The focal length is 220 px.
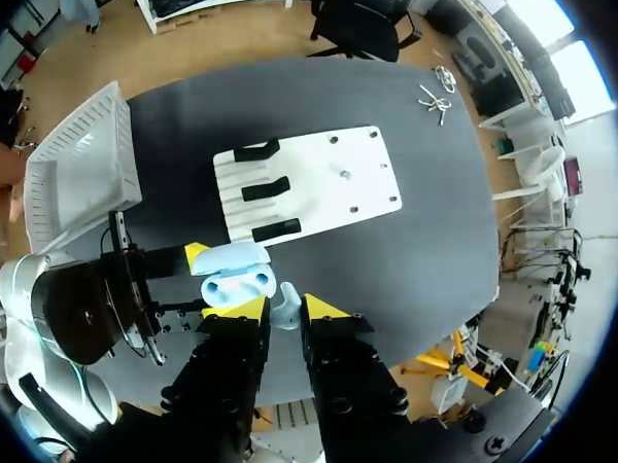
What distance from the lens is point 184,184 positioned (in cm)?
30.4

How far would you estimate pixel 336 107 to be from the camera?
353 millimetres

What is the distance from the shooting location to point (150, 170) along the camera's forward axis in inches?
11.42

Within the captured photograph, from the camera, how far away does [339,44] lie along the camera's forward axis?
3.197 ft

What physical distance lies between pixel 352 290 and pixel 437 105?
469 mm

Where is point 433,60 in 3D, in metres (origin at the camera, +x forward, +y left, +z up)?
(1.324, -1.231, 1.584)

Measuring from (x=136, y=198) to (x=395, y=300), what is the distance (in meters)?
0.490

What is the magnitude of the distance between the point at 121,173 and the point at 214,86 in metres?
0.229

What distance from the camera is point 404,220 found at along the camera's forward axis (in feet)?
1.247

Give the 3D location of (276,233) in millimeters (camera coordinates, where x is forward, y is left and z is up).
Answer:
(306, 46, -2)

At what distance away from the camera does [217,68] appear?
0.988 metres

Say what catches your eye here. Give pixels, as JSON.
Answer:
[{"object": "small light blue earbud", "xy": [285, 311]}]

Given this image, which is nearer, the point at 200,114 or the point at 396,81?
the point at 200,114

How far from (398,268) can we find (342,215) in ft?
0.491

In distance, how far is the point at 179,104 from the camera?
29.6 centimetres

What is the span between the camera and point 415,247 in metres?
0.386

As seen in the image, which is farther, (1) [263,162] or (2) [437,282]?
(2) [437,282]

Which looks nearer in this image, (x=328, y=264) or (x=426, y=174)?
(x=328, y=264)
